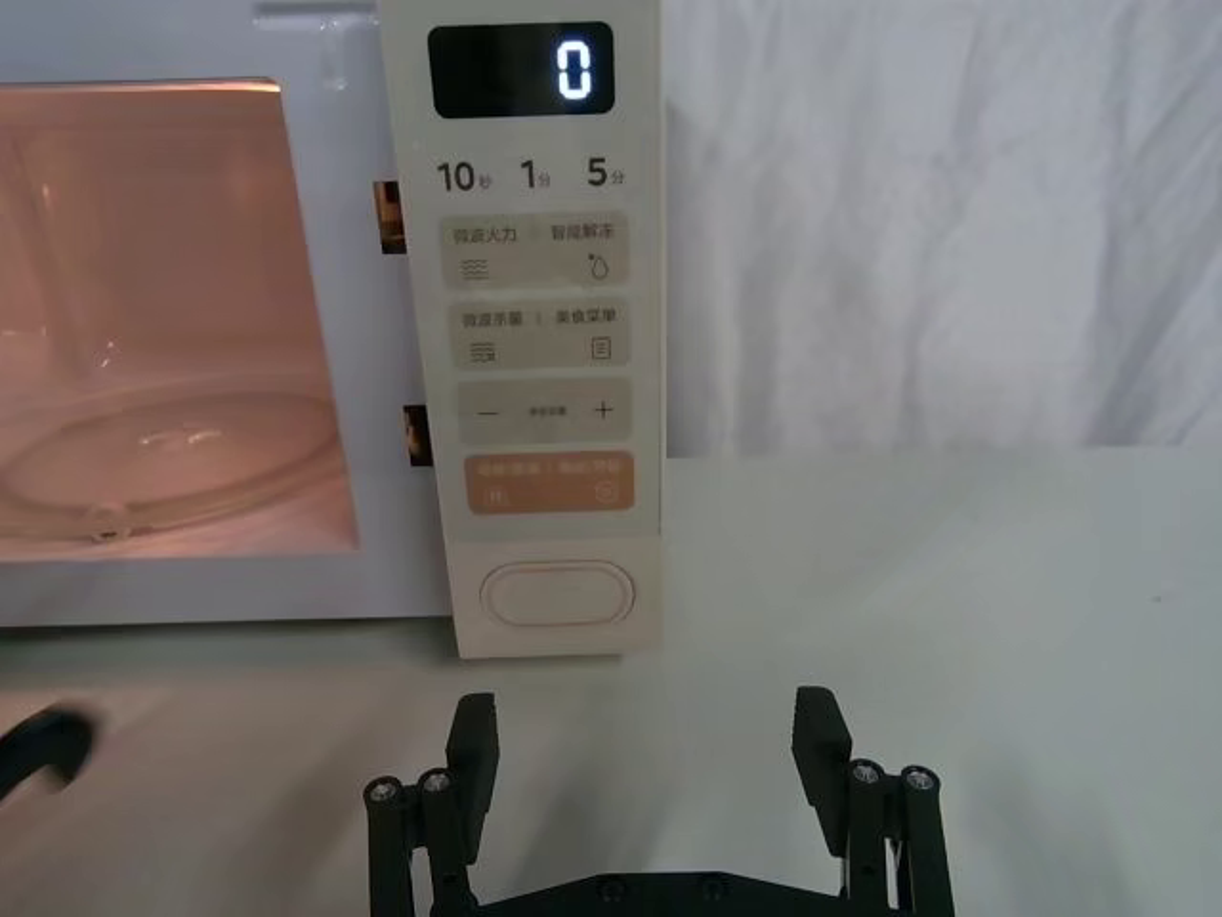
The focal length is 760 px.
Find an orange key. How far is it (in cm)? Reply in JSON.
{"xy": [552, 484], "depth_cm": 26.1}
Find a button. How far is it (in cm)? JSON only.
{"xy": [558, 595], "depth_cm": 27.9}
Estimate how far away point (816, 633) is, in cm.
32.5
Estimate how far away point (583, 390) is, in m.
0.25
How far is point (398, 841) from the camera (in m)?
0.14
